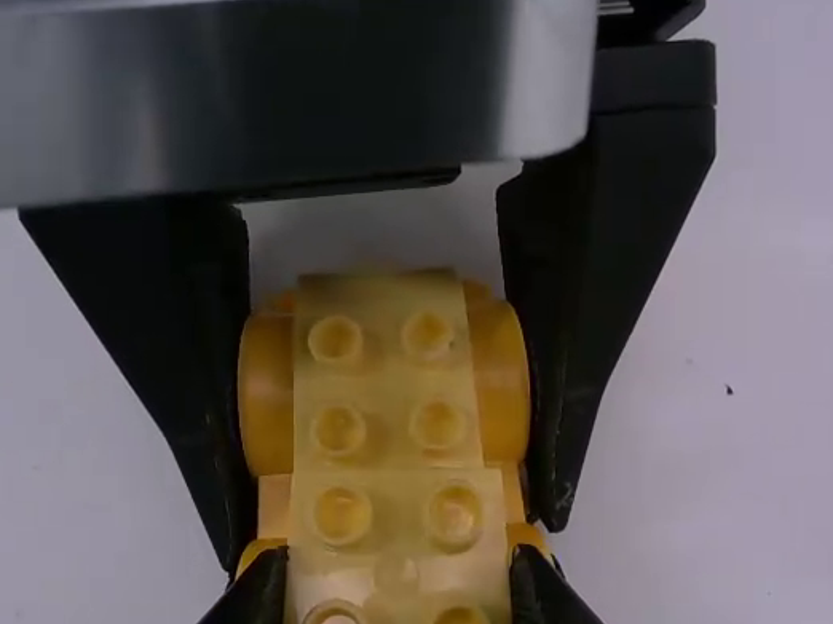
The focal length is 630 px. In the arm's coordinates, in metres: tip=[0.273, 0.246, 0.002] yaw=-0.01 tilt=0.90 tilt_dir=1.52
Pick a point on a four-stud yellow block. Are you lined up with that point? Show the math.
Four-stud yellow block: pixel (398, 591)
Spot straight below the gripper: (402, 584)
Error right in the picture ≈ -0.001 m
Error up in the picture ≈ -0.002 m
Picture right, in the arm's axes = (cos(yaw), sin(yaw)) = (cos(-0.01), sin(-0.01)) = (1.000, -0.010)
Picture up, in the arm's axes = (-sin(yaw), cos(yaw)) = (0.010, 1.000)
Move = error right × picture right + error up × picture up = -0.001 × (1.000, -0.010) + (-0.002) × (0.010, 1.000) = (-0.001, -0.002) m
Target = tip + move = (0.273, 0.246) + (-0.001, -0.002) = (0.272, 0.244) m
Distance to move = √((-0.001)² + (-0.002)²) = 0.002 m
Lined up (within 0.02 m)? 0.002 < 0.02, so yes
